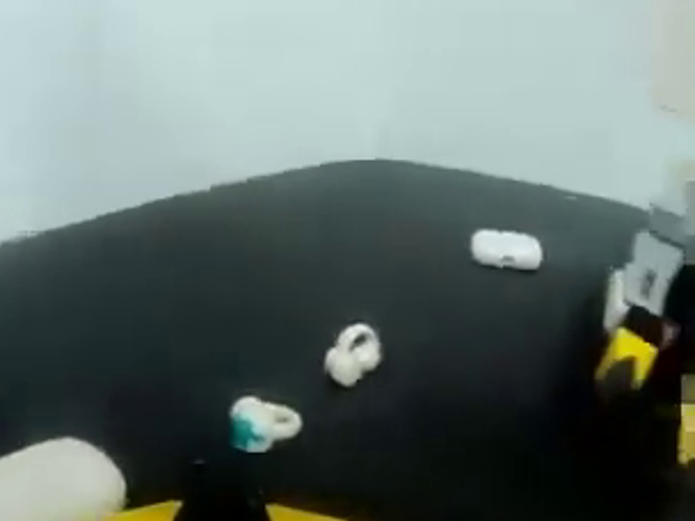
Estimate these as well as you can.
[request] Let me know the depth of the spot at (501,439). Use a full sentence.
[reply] The distance from the camera to the spot at (501,439) is 0.189m.
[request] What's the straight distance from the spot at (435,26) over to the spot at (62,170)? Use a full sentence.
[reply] The spot at (435,26) and the spot at (62,170) sit about 0.624m from each other.
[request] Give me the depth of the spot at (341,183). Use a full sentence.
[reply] From the look of it, the spot at (341,183) is 0.669m from the camera.
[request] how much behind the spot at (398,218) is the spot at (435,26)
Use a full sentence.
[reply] Subtracting the depth of the spot at (398,218) from that of the spot at (435,26) gives 0.247m.
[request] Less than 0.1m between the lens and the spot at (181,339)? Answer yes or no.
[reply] No
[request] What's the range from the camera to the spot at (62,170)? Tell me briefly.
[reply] The spot at (62,170) is at a depth of 0.493m.
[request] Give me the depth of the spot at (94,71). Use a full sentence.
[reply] Looking through the camera, the spot at (94,71) is about 0.491m away.
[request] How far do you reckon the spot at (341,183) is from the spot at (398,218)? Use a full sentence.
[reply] Measured point to point, the spot at (341,183) and the spot at (398,218) are 0.189m apart.
